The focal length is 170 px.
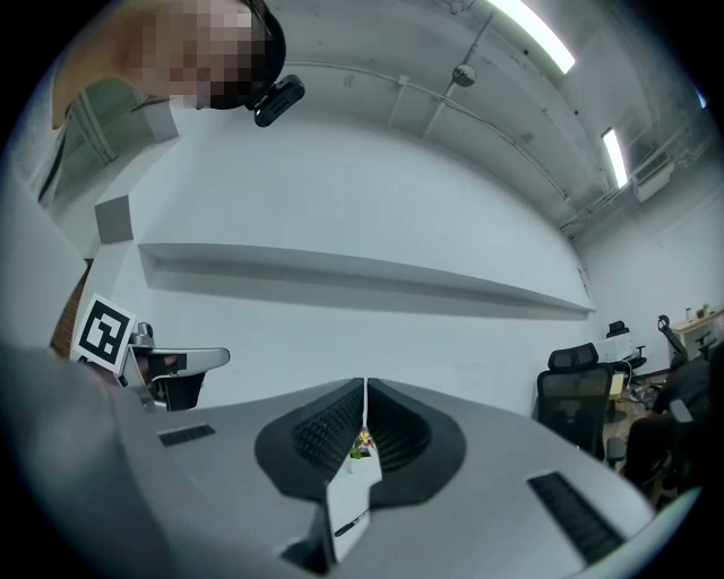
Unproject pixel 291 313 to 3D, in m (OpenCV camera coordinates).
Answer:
(-0.282, 0.081, 0.635)

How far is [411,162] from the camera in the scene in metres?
1.014

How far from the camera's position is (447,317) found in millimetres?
813

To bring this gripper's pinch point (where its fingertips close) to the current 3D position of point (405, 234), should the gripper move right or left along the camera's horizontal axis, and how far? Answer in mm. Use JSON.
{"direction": "right", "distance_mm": 190}

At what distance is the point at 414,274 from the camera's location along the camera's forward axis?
733 millimetres

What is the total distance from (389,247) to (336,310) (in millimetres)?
332

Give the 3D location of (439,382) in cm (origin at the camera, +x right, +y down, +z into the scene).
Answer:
(34.5, 40.9, 68.9)

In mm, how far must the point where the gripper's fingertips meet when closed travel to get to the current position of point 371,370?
592

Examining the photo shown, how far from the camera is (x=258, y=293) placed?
627mm

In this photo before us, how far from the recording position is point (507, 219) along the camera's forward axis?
113.2 centimetres

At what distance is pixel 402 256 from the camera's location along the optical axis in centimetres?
66.3

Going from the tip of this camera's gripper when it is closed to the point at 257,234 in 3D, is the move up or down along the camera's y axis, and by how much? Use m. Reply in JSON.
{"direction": "up", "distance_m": 0.265}

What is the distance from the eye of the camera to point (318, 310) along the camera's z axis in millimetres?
667

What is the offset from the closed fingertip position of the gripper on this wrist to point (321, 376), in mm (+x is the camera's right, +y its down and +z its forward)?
(-148, 256, 484)

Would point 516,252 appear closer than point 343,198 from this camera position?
No

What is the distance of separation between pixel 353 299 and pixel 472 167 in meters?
1.904

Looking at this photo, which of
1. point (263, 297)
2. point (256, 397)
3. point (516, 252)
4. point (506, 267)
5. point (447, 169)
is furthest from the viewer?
point (447, 169)

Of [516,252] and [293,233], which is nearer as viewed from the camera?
[293,233]

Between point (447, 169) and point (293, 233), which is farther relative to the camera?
point (447, 169)

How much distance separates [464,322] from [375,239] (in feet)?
2.105

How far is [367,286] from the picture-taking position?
0.756 m

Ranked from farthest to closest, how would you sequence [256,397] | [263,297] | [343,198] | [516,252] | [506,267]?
[516,252] → [506,267] → [343,198] → [263,297] → [256,397]

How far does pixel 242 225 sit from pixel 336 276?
431 millimetres

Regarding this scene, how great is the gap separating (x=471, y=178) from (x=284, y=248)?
1.679 m

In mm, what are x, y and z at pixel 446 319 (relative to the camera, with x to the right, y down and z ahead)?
(416, 134, 808)

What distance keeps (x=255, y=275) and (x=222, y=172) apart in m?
0.605

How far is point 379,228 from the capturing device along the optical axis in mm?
686
